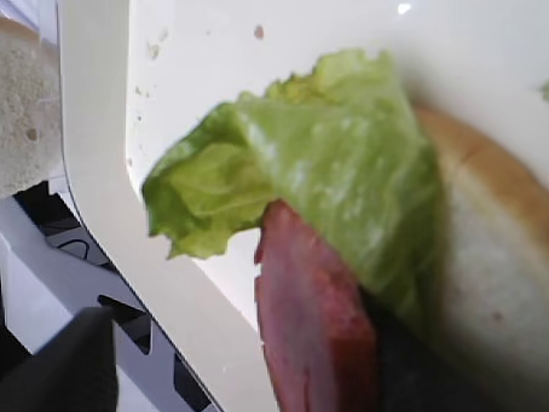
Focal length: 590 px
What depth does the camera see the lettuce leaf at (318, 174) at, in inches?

4.1 inches

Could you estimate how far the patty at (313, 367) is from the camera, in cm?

11.4 centimetres

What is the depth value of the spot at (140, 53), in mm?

217 millimetres

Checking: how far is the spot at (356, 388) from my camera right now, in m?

0.107 metres

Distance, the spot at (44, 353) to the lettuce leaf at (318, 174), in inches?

2.2 inches

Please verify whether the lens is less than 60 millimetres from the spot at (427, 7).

No

